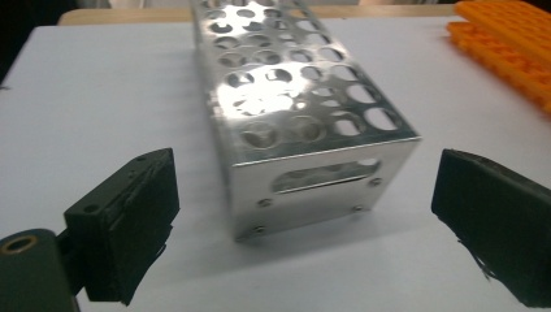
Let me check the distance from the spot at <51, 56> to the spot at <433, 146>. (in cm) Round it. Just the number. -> 39
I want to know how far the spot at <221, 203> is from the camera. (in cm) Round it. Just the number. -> 20
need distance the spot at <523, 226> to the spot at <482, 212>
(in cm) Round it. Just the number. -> 1
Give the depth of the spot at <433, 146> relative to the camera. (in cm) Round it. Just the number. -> 26
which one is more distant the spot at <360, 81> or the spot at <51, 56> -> spot at <51, 56>
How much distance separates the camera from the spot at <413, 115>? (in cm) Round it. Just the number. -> 29
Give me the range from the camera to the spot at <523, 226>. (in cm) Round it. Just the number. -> 7
